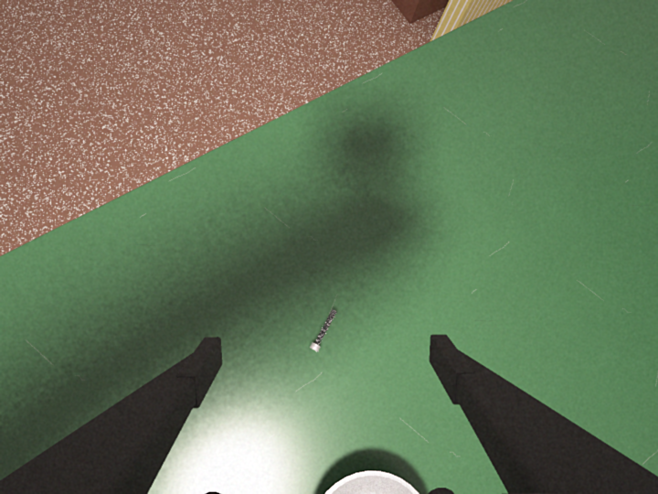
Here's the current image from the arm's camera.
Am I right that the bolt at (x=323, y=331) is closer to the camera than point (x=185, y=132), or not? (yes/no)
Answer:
yes
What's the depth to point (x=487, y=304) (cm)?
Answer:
~38.9 cm
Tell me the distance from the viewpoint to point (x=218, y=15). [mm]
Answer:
~1353 mm
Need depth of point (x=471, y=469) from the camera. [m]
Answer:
~0.347 m
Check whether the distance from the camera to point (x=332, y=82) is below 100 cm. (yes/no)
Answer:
no
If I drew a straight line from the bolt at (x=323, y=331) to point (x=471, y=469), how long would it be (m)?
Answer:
~0.184 m
